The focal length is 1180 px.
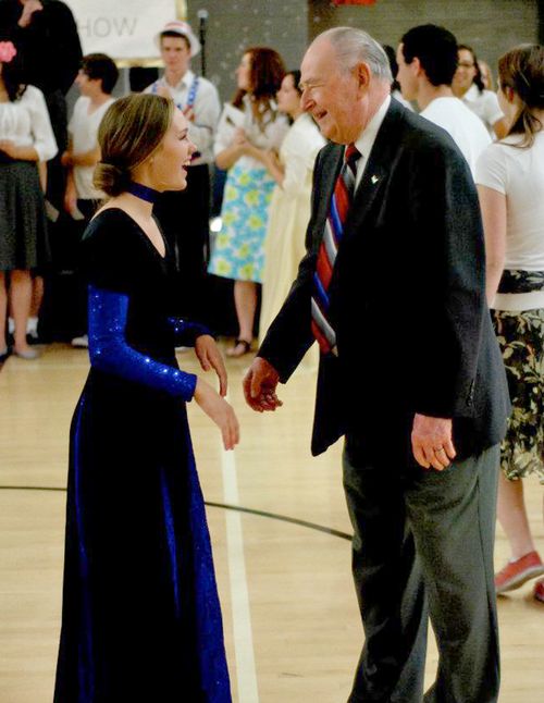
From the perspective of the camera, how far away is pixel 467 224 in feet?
7.54

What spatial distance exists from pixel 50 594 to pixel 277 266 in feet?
11.8

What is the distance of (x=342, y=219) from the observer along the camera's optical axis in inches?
98.3

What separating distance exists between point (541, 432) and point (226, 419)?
4.74 feet

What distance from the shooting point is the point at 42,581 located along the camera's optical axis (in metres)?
3.87

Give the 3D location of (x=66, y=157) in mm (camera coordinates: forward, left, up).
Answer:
(7613, 1318, 1248)

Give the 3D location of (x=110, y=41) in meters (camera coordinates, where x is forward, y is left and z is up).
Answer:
(8.39, 1.14, 2.19)

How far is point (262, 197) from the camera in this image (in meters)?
7.35

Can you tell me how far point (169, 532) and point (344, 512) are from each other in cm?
198

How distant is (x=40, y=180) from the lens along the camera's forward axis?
7262 mm

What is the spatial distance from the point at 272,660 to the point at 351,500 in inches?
31.2

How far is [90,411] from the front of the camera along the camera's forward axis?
261 centimetres

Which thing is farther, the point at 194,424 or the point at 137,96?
the point at 194,424

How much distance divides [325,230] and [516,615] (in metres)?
1.60

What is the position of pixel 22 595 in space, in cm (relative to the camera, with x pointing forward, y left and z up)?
(375, 79, -77)

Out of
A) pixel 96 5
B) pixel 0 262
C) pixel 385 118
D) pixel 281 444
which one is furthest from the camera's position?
pixel 96 5

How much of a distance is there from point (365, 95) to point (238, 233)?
5.08 metres

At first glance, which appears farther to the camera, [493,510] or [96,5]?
[96,5]

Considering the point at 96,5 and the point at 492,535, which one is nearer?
the point at 492,535

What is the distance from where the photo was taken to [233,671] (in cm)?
322

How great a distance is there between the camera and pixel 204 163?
24.3ft

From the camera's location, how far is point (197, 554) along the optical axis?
269 cm

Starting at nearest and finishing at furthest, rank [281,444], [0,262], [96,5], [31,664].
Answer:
[31,664]
[281,444]
[0,262]
[96,5]
